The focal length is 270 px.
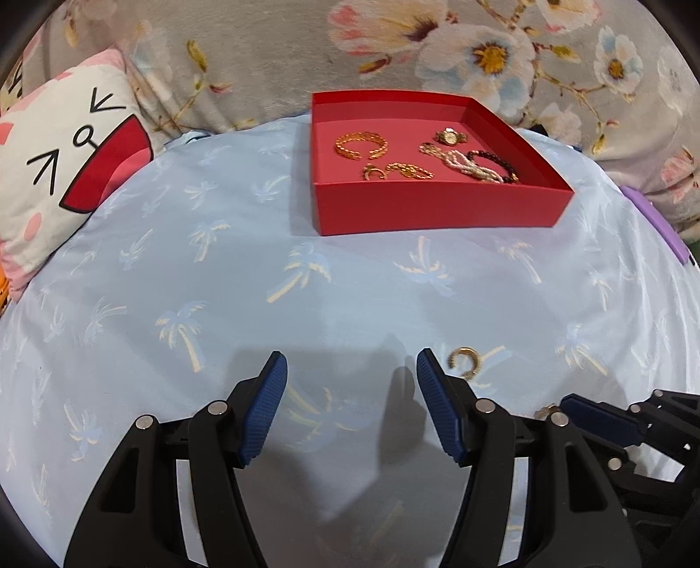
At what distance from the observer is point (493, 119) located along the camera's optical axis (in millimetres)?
276

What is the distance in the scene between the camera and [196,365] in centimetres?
12.9

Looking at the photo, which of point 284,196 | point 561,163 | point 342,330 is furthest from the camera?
point 561,163

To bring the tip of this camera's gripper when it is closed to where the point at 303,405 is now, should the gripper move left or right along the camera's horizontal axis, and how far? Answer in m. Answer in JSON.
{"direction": "left", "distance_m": 0.022}

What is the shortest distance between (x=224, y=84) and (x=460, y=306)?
47.5 centimetres

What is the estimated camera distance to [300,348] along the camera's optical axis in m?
0.14

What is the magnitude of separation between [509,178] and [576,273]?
0.14 metres

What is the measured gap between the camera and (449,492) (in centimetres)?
8.8

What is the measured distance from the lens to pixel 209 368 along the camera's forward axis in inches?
5.09

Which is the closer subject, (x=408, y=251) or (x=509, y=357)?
(x=509, y=357)

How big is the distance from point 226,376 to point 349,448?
2.90 inches

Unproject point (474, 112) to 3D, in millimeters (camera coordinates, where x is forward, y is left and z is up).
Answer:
(314, -187, 259)

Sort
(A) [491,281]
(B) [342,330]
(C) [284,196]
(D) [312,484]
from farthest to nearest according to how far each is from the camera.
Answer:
1. (C) [284,196]
2. (A) [491,281]
3. (B) [342,330]
4. (D) [312,484]

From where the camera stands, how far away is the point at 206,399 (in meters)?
0.12

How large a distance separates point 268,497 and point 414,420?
7.8cm

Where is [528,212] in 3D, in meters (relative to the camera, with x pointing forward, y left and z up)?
(0.198, -0.161, 0.065)

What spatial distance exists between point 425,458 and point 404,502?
24mm

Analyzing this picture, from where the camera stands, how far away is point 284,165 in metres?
0.28

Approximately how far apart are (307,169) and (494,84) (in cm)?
37.9

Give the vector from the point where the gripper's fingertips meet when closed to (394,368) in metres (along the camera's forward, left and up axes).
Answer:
(0.002, -0.023, -0.009)

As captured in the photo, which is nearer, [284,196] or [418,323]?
[418,323]

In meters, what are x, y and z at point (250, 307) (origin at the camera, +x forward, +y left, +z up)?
(0.158, 0.062, -0.015)

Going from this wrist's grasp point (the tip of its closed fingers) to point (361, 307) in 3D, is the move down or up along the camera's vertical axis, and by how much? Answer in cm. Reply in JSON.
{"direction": "up", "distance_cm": 2.1}

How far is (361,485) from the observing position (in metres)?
0.09

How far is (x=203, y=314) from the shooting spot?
15.3 centimetres

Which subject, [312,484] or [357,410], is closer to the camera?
[312,484]

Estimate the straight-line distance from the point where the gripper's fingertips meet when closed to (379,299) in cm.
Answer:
4.5
